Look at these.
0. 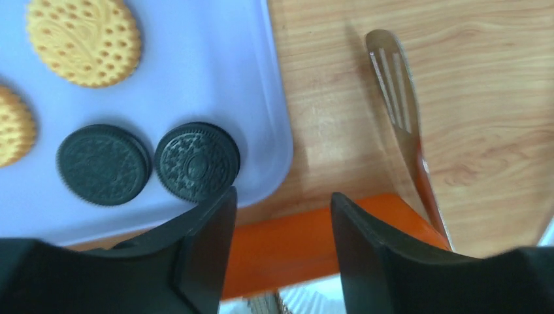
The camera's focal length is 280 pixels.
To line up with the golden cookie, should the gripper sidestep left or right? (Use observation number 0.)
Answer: left
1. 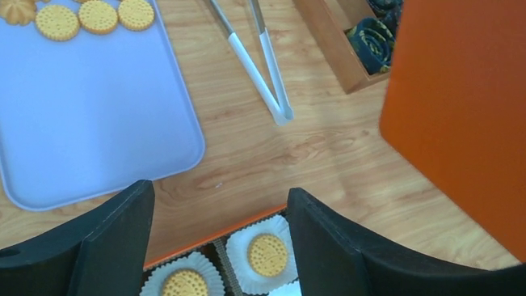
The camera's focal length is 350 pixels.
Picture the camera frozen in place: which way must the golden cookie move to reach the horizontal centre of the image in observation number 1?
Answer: right
